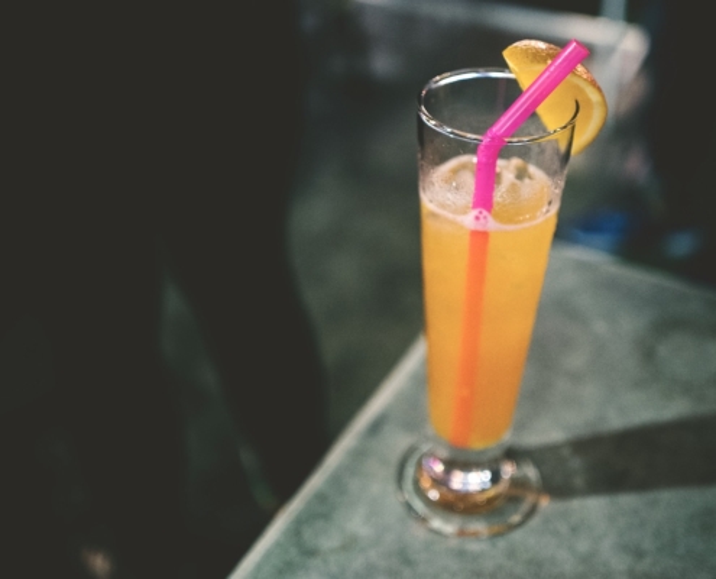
[request] How wide is the pink straw near (518,119) from the gripper's point of view?
[reply] 0.8 cm
[request] Find the true width of the citrus wedge.
1. 2.8 cm
2. 0.6 cm
3. 1.0 cm
4. 1.7 cm
[reply] 1.
[request] Not the pixel distance, the real one: how far is the orange juice near (485,300) from the glass foot near (469,489)?
1. 4.7 cm
2. 10.3 cm
[reply] 2.
